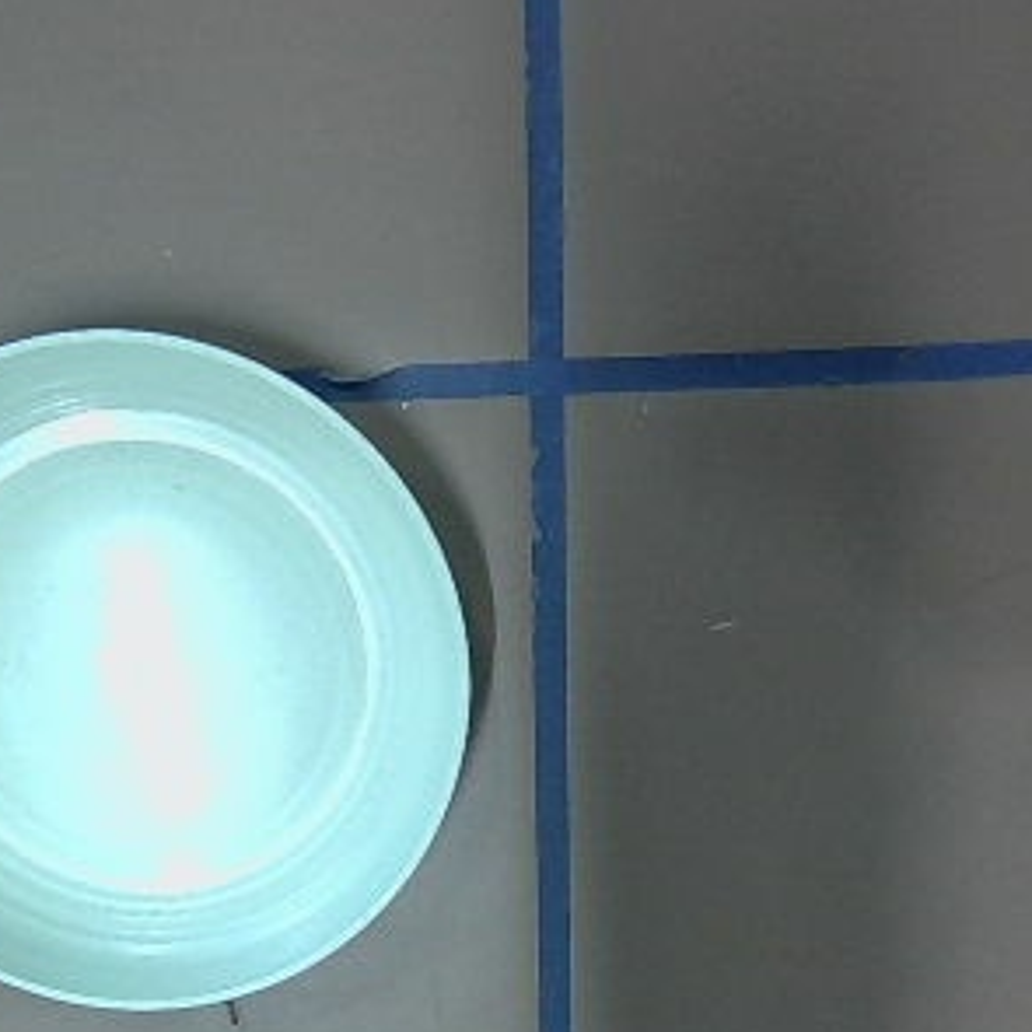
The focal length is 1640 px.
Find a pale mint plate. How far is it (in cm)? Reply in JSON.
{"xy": [127, 627], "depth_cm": 47.8}
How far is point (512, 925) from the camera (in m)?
0.50
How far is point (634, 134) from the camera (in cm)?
44.3
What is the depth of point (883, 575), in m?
0.47
